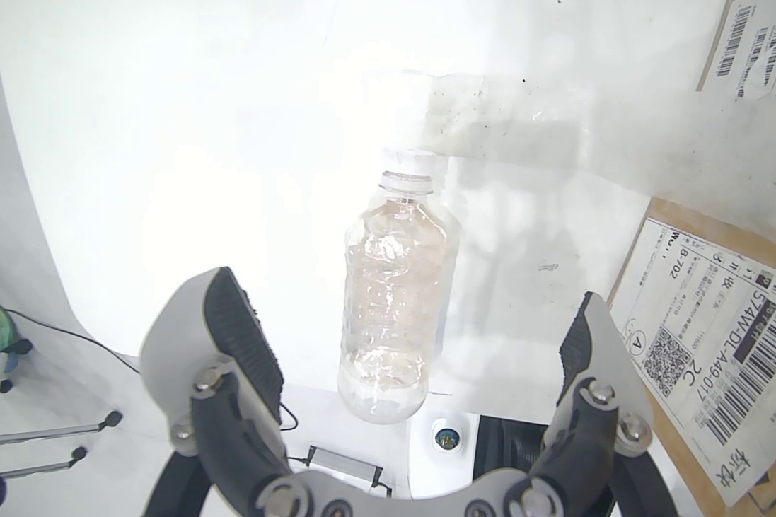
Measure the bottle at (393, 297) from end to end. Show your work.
Actual size ≈ 17.3 cm
Edges: (386, 423), (402, 150)
Size in the image = sqrt((402 - 386)^2 + (423 - 150)^2) = 273 px
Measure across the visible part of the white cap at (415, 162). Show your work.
Actual size ≈ 2.8 cm
Edges: (383, 159), (434, 164)
Size in the image = sqrt((434 - 383)^2 + (164 - 159)^2) = 51 px
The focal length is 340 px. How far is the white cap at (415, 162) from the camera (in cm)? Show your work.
Distance from the camera = focal length * actual size / size in the image = 340 * 2.8 / 51 = 18.7 cm
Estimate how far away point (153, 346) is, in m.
0.08
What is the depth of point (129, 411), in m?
1.32
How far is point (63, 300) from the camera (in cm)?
111.8
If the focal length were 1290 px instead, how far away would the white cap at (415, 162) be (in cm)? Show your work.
Distance from the camera = focal length * actual size / size in the image = 1290 * 2.8 / 51 = 70.8 cm
